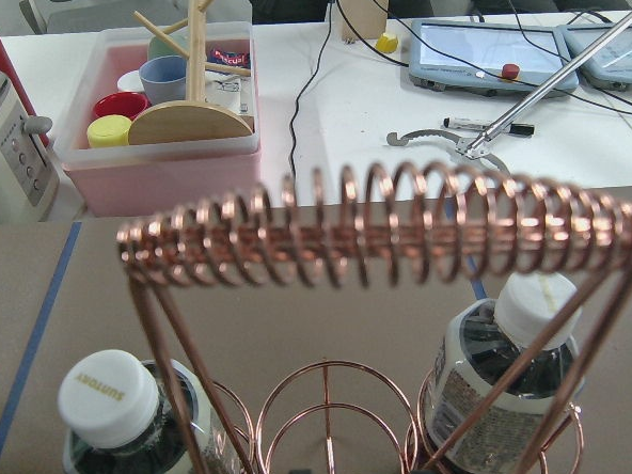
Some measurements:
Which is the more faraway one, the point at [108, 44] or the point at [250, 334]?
the point at [108, 44]

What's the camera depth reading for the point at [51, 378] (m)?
approximately 0.414 metres

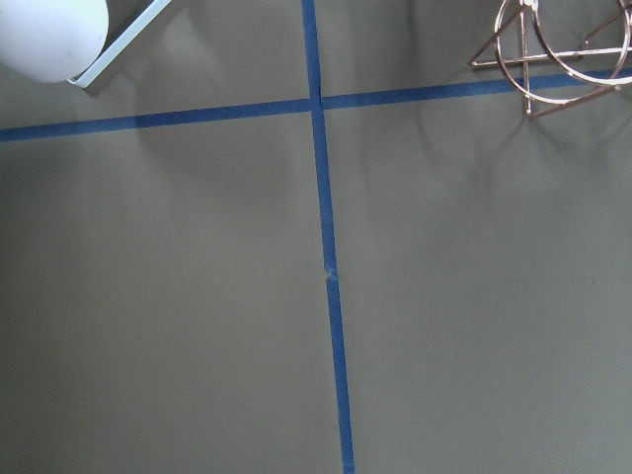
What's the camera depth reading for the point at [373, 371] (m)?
approximately 0.381 metres

